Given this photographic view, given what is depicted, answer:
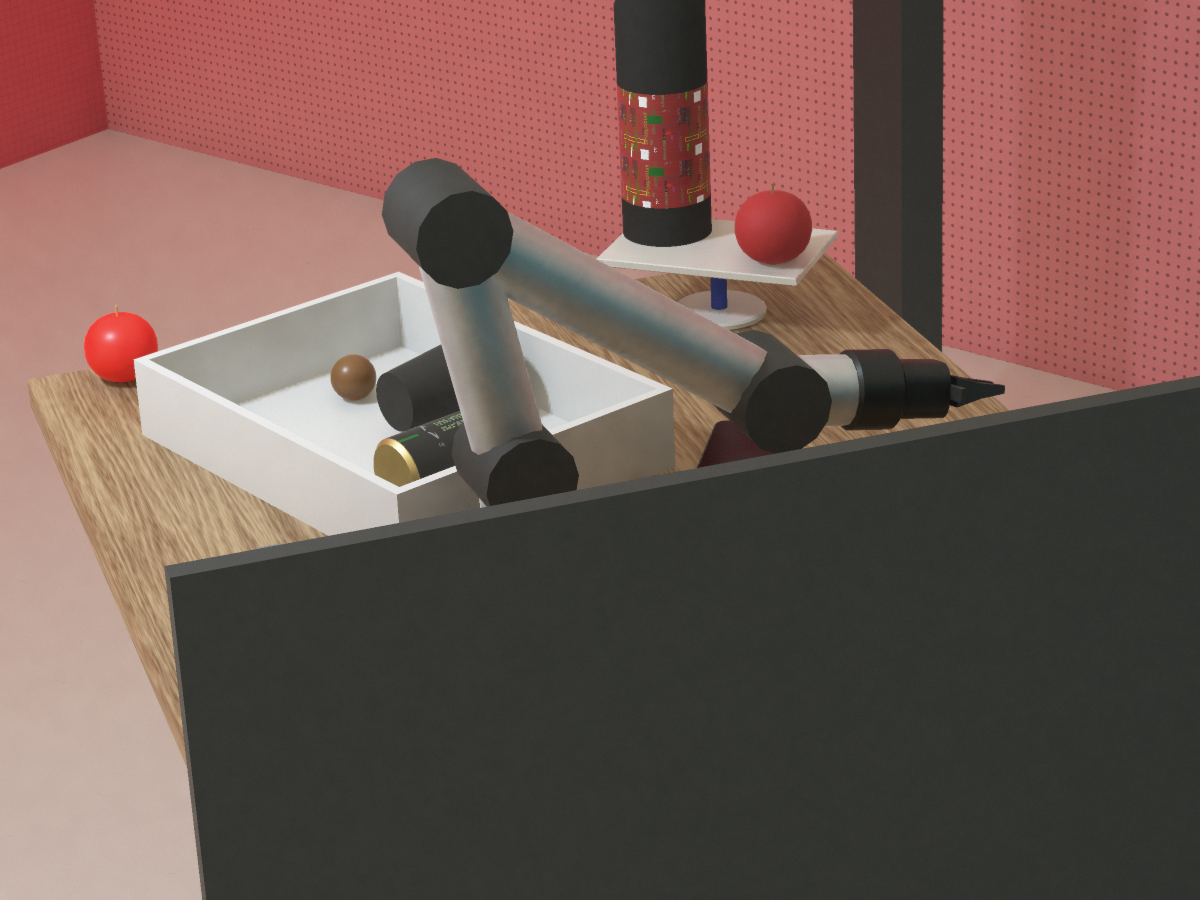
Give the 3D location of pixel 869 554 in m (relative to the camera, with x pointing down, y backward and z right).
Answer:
(0.080, -2.353, 0.206)

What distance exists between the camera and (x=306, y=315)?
2.900 m

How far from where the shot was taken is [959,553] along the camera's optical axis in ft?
7.806

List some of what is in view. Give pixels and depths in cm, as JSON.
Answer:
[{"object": "ball", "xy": [353, 377], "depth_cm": 284.7}]

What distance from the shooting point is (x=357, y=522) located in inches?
101.48

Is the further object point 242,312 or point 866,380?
point 242,312

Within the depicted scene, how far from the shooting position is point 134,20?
253.52 inches

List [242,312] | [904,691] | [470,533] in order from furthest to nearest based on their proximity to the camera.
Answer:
[242,312]
[904,691]
[470,533]

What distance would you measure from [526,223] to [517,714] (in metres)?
0.386

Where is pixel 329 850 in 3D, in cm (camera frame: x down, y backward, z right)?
(29.9, -229.9, -20.2)

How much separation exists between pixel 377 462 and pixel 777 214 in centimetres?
49.9

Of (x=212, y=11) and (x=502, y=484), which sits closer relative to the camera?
(x=502, y=484)

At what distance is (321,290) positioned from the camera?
18.741ft

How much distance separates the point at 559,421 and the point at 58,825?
148.4cm

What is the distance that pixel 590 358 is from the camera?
2.756 meters

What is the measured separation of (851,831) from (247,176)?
4.056m

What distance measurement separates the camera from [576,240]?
5836 mm

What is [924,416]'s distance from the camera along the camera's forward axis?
2.590m
